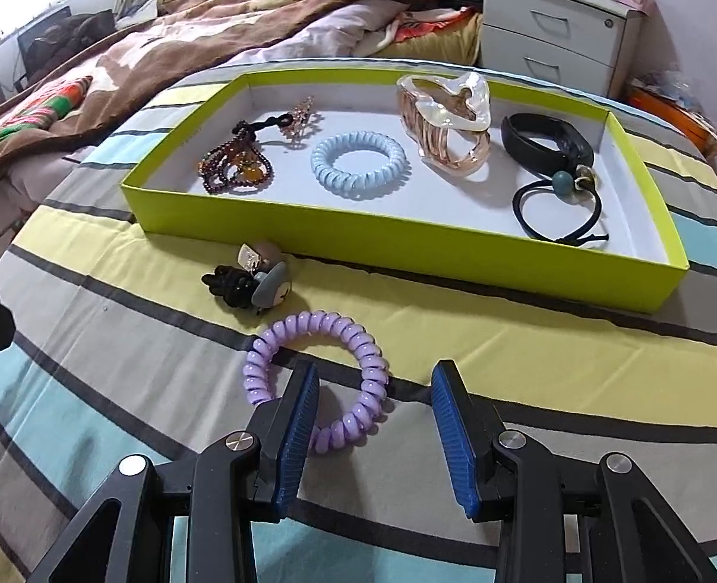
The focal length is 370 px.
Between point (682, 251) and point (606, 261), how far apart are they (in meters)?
0.046

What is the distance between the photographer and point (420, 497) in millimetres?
103

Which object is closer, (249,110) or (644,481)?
(644,481)

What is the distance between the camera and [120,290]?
0.161m

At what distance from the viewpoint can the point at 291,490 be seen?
76 mm

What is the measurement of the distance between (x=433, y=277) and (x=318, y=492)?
9.7 centimetres

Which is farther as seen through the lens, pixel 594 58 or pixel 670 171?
pixel 594 58

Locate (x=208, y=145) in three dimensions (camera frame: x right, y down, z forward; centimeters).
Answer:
(-10.5, -10.0, 22.4)

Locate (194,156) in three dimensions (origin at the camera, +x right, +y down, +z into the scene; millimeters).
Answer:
(-109, -88, 213)

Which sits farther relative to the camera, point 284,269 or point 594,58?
point 594,58

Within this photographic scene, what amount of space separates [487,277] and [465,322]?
21 mm

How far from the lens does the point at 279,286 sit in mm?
138

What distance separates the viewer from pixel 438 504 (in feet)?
0.330

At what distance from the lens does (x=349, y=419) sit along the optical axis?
116 mm

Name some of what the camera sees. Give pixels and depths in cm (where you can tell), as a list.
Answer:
- grey charm (250,282): 13.9 cm
- green tray (375,243): 14.3 cm
- purple coil hair tie (374,373)
- beaded bracelet (236,169)
- blue coil tie (360,163)

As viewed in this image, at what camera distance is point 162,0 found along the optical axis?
154.6 cm

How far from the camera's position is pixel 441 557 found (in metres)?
0.090

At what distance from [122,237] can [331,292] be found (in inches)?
5.43
